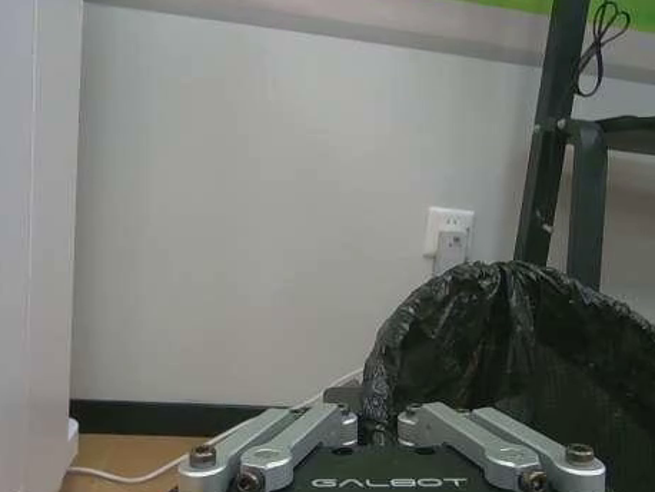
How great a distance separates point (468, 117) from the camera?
3.093ft

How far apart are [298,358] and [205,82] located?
0.471 m

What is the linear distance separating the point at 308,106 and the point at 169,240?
1.009ft

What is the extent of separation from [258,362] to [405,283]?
0.284 meters

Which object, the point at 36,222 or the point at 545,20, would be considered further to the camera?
the point at 545,20

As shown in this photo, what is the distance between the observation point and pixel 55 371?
2.112 feet

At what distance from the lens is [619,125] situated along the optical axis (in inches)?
28.06

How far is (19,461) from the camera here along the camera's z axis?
54.6 cm

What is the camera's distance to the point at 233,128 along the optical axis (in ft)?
2.936

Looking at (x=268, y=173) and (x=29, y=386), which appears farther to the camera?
(x=268, y=173)

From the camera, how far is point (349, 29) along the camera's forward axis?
897 millimetres

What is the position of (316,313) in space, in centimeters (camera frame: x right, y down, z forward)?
(-1.8, 11.6, 95.4)

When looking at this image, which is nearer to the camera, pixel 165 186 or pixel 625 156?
pixel 165 186

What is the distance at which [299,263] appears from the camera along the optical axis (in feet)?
3.080

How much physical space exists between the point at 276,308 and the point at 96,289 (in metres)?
0.288

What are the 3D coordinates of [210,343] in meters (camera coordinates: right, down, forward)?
(-0.194, 0.164, 0.938)

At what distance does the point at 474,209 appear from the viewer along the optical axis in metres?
0.966

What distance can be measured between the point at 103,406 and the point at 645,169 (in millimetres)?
1027

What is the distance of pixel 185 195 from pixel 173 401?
34.5cm

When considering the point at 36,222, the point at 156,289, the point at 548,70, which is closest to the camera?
the point at 36,222

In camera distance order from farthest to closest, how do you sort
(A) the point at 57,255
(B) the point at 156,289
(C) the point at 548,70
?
(B) the point at 156,289 → (C) the point at 548,70 → (A) the point at 57,255

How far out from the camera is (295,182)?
36.22 inches

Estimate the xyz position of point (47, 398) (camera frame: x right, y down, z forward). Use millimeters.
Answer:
(-311, 170, 626)
